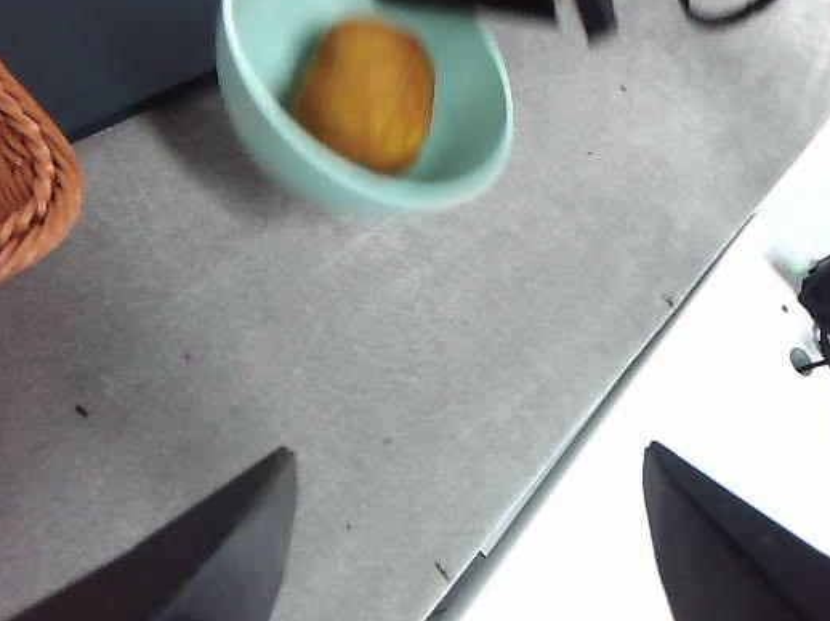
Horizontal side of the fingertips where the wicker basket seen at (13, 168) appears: left
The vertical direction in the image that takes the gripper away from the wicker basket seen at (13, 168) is down.
